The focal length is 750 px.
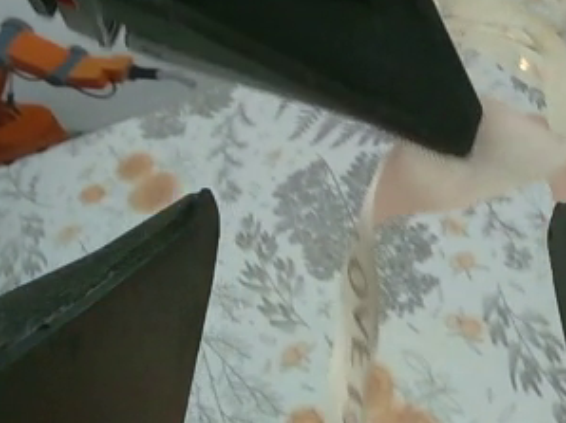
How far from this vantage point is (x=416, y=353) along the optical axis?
17.11 inches

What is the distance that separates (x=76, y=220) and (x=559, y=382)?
0.373 metres

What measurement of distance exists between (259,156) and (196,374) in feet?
0.592

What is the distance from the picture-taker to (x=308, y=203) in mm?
537

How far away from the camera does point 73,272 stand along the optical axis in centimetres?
10.9

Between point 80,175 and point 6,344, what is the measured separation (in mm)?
566

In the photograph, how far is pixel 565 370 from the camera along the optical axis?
39.9 centimetres

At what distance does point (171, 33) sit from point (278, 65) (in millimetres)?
20

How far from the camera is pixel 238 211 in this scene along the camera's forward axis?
1.811 feet

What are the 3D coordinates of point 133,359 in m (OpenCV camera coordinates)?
(-0.020, 0.020, 0.110)

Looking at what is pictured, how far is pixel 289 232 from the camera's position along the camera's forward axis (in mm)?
525

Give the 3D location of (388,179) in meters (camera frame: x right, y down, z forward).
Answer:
(0.025, -0.007, 0.173)

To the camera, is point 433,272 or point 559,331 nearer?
point 559,331

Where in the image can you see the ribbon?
(354, 313)

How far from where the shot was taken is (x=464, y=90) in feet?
0.512

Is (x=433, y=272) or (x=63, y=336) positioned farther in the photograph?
(x=433, y=272)

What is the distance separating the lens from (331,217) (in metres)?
0.522

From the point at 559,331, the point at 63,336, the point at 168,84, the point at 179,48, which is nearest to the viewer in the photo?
the point at 63,336
